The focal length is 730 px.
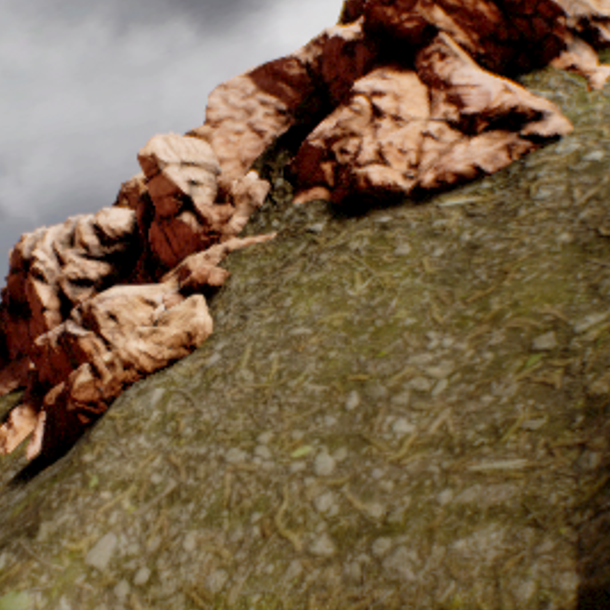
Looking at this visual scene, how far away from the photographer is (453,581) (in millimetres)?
19712

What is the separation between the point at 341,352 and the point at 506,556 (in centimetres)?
1359

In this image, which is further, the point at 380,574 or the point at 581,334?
the point at 581,334

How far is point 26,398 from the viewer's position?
161ft

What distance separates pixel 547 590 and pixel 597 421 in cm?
561

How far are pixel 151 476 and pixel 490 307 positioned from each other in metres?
15.1

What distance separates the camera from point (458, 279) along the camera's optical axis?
33.5 meters

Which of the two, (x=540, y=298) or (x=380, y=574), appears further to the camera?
(x=540, y=298)

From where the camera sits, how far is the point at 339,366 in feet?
102

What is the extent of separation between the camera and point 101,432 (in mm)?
32628

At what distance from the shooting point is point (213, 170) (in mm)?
52789

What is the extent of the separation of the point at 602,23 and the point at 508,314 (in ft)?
84.9

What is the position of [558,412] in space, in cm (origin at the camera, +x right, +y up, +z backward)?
(731, -325, -2334)

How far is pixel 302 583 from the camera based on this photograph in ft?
73.1

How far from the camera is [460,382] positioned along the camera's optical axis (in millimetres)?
27373

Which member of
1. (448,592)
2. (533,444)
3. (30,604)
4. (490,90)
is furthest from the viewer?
(490,90)

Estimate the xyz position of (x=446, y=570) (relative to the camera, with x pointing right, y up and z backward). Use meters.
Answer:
(3.59, -7.06, -20.16)

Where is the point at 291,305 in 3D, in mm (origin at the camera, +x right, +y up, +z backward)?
(-903, -54, -36705)

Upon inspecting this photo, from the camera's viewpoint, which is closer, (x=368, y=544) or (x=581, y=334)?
(x=368, y=544)

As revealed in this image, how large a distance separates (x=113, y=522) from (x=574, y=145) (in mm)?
28339

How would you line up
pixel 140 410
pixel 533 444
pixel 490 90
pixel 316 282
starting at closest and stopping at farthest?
pixel 533 444
pixel 140 410
pixel 316 282
pixel 490 90

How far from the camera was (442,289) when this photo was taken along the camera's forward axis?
33.3m

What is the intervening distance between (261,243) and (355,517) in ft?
77.0
